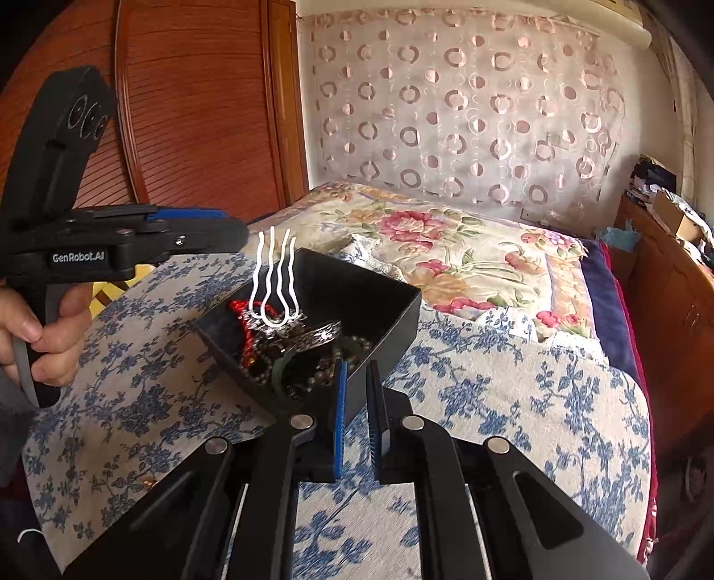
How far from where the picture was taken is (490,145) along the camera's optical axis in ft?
4.711

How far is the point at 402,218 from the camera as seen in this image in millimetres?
1109

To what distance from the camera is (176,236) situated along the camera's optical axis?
4.10 inches

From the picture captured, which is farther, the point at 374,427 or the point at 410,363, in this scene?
the point at 410,363

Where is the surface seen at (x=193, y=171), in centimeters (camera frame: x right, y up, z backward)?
(-59.1, 47.1, -79.7)

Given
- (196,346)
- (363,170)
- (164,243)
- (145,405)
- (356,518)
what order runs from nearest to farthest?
1. (164,243)
2. (356,518)
3. (145,405)
4. (196,346)
5. (363,170)

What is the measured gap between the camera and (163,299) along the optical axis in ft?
0.995

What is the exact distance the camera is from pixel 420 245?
0.931m

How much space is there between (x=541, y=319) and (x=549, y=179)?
1374mm

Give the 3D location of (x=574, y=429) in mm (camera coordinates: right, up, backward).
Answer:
(170, -100, -145)

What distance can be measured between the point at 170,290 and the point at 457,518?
1.301 ft

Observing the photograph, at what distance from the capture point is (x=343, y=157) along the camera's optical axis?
1966 mm

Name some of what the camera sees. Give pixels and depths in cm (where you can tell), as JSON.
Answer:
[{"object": "silver hair comb", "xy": [275, 325], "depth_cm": 22.5}, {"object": "black box", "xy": [384, 308], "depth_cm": 21.6}, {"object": "bed", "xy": [469, 241], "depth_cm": 94.5}, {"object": "red bead string", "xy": [247, 344]}, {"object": "blue flower cloth", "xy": [513, 393], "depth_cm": 18.2}]

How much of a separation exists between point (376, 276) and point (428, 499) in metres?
0.176

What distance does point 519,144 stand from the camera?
133.0 cm

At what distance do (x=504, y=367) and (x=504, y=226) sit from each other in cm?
104.1

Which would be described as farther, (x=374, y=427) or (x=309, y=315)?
(x=309, y=315)

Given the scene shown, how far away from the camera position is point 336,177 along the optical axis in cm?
210.2
